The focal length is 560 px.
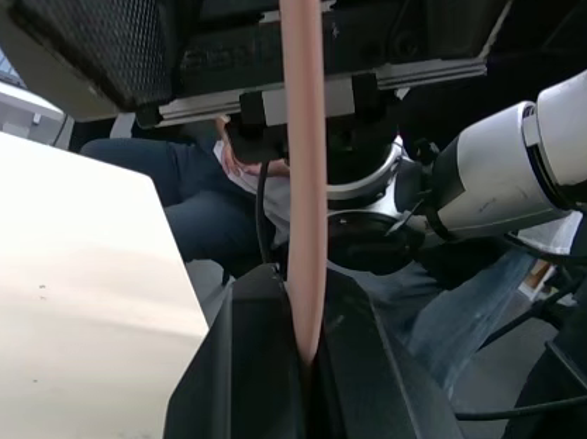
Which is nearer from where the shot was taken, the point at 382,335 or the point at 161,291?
the point at 382,335

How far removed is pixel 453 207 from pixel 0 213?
34.7cm

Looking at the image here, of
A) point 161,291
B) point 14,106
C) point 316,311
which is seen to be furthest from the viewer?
point 14,106

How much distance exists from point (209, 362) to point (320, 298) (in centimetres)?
1.5

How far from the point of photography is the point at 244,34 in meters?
0.121

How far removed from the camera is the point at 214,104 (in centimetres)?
13.3

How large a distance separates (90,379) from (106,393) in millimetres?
13

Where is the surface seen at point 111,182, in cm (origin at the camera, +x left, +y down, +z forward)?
(20.5, -4.2, 61.1)

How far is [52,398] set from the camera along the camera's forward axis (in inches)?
11.24

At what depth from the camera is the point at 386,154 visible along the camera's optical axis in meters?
0.261

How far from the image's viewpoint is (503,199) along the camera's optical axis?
30.3 centimetres

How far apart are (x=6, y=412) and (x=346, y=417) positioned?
263 mm

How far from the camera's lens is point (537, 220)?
0.302m

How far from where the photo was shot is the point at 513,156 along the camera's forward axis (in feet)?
0.968

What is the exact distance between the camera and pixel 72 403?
289 millimetres

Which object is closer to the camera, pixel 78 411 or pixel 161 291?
pixel 78 411

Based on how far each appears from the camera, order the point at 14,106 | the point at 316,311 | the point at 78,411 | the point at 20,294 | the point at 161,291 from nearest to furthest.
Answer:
the point at 316,311, the point at 78,411, the point at 20,294, the point at 161,291, the point at 14,106

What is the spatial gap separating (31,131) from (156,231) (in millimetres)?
364

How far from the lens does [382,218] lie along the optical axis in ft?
0.984

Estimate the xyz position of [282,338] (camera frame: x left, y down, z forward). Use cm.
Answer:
(0.2, 1.4, 6.7)

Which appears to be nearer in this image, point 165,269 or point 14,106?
point 165,269

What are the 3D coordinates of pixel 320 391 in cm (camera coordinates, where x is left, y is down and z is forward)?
(-0.3, 2.0, 6.3)

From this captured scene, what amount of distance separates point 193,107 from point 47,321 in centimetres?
26.4
